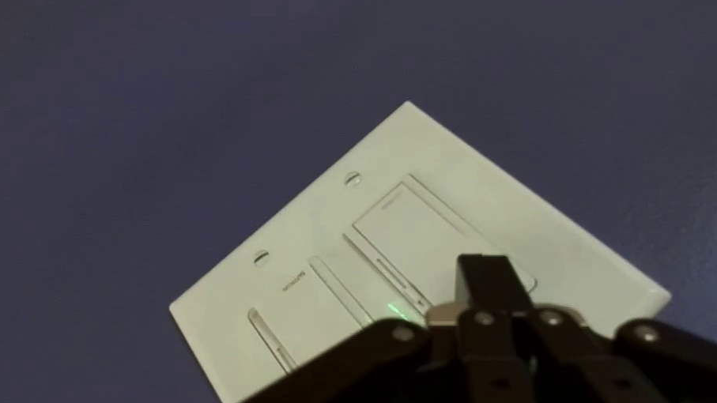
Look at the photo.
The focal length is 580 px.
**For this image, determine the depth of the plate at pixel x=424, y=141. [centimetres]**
22.4

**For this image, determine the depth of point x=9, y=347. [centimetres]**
24.5

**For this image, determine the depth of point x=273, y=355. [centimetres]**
20.0

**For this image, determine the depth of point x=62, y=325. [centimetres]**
24.1

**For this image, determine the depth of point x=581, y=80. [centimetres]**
21.5

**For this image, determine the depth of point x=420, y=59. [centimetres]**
24.8

